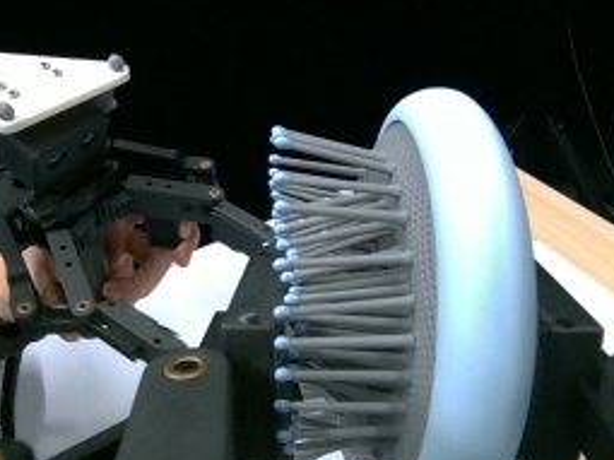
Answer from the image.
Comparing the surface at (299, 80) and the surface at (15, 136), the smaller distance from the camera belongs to the surface at (15, 136).
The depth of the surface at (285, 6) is 101 cm.
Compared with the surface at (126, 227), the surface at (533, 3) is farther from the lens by 93 cm.
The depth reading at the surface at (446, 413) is 7 cm.
